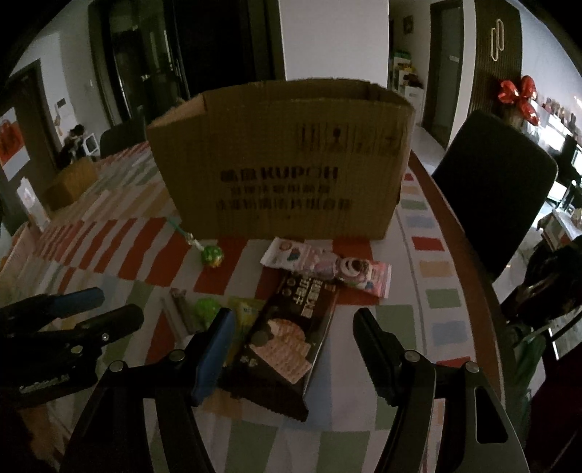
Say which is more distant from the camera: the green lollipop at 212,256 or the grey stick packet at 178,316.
Comparing the grey stick packet at 178,316 and the green lollipop at 212,256, the more distant object is the green lollipop.

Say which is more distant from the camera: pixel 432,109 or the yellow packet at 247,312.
Comparing the yellow packet at 247,312 and pixel 432,109, the more distant object is pixel 432,109.

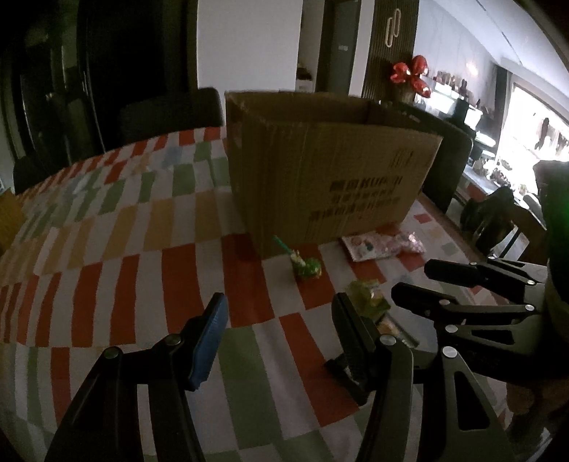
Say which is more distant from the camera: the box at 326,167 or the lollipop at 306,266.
Comparing the lollipop at 306,266 and the box at 326,167, the more distant object is the lollipop.

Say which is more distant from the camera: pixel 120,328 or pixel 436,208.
Comparing pixel 436,208 and pixel 120,328, the more distant object is pixel 436,208.

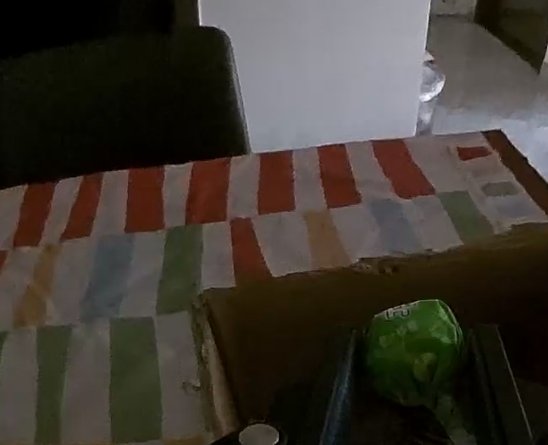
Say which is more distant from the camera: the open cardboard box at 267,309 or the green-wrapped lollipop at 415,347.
Comparing the green-wrapped lollipop at 415,347 and the open cardboard box at 267,309, the more distant object is the open cardboard box.

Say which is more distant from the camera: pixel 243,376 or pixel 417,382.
Comparing pixel 417,382 and pixel 243,376, the more distant object is pixel 243,376.

